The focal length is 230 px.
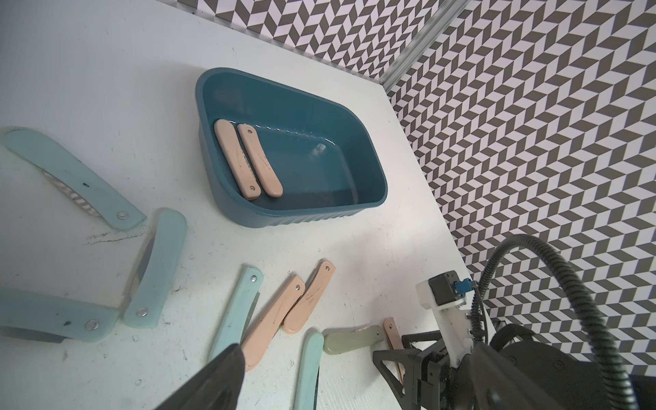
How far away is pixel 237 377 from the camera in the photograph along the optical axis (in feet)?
0.287

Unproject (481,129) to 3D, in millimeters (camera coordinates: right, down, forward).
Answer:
(345, -219, 593)

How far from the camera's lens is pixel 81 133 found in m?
0.203

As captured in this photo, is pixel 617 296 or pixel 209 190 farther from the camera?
pixel 617 296

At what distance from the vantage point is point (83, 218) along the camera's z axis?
0.607ft

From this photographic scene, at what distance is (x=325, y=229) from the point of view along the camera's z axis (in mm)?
348

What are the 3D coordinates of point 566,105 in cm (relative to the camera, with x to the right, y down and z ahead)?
(46.1, -22.7, 48.3)

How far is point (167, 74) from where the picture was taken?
0.899 feet

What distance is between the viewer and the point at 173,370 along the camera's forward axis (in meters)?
0.187

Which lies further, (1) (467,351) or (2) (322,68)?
(2) (322,68)

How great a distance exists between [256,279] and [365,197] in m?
0.223

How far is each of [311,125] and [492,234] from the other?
21.52 inches

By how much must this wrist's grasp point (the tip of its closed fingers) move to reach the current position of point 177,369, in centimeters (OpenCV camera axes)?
(-14.2, 6.6, 9.3)

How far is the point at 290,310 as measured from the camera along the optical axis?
26.1cm

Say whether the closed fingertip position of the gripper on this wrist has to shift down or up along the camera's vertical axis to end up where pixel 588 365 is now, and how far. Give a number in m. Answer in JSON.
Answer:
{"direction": "down", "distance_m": 0.036}

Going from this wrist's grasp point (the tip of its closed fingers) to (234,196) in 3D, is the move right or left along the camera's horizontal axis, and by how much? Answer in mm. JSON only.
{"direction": "left", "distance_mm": 105}

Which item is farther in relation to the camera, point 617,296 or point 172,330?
point 617,296

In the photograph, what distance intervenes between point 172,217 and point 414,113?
673mm

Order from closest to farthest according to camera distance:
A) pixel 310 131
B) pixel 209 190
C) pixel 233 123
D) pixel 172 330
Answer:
pixel 172 330 → pixel 209 190 → pixel 233 123 → pixel 310 131

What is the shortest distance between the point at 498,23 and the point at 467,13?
7.8 centimetres

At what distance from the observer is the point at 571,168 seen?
0.499 metres

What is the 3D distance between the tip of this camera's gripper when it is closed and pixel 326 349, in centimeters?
20.8

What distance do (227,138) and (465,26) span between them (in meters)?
0.630

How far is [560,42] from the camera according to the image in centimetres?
46.9

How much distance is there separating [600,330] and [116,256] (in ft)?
1.010

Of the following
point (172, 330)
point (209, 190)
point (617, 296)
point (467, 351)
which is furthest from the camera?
point (617, 296)

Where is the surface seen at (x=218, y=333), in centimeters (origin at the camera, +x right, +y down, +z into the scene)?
(-12.1, 10.1, 21.4)
